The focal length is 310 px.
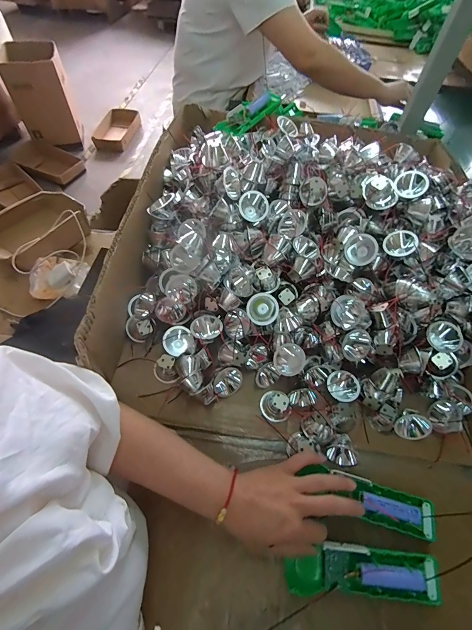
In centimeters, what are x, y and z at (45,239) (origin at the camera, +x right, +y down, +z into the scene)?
(-46.8, -18.4, 74.7)

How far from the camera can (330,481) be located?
0.327 metres

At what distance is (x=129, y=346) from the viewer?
0.446m

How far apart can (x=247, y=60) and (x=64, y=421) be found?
39.07 inches

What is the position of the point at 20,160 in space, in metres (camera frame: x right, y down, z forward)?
(-1.196, -0.857, 1.689)

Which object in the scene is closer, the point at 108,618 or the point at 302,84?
the point at 108,618

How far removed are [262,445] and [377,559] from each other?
0.534 feet

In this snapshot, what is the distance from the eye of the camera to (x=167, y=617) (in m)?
0.309

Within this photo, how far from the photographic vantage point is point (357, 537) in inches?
13.36

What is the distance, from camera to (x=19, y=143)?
1.678m

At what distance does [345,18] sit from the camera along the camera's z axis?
111.6 centimetres

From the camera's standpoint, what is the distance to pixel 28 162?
5.615 ft

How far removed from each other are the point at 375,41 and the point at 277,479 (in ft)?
4.714

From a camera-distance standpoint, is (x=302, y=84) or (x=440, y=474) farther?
(x=302, y=84)

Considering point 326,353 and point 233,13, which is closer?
point 326,353

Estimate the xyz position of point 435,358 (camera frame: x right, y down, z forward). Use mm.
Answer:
(262, 57, 403)

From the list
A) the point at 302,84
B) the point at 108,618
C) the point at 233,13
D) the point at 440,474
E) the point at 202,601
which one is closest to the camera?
the point at 108,618

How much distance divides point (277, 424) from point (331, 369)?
4.31 inches

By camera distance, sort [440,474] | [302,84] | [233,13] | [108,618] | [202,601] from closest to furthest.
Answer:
[108,618]
[202,601]
[440,474]
[233,13]
[302,84]

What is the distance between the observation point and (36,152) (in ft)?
5.599

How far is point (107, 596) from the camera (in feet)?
0.742

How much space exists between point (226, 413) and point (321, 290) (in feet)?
0.723

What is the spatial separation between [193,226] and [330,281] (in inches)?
8.34
